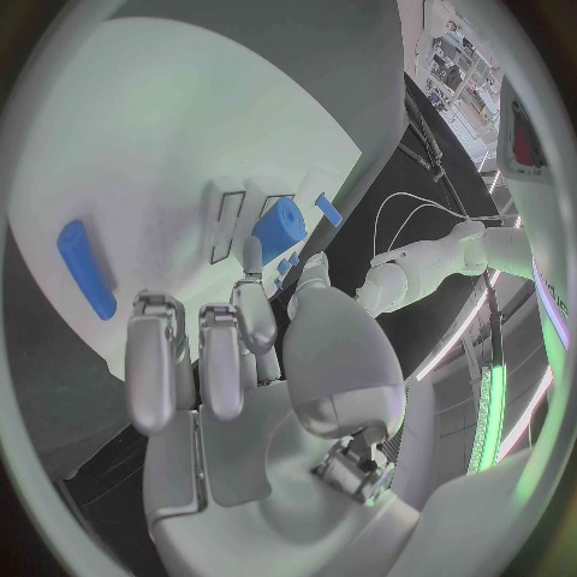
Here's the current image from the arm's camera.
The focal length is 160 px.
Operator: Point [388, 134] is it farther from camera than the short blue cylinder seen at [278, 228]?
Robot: yes
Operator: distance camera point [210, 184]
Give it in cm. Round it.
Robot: 9 cm
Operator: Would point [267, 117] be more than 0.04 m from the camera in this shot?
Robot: yes
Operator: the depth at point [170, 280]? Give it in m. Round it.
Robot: 0.11 m
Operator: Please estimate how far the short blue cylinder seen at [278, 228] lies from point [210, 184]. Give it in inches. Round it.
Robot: 2 in
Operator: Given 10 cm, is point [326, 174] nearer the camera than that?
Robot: no
